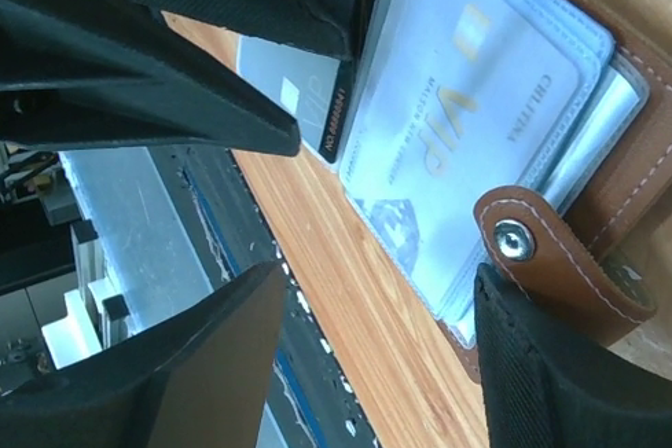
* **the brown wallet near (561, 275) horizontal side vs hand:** Right
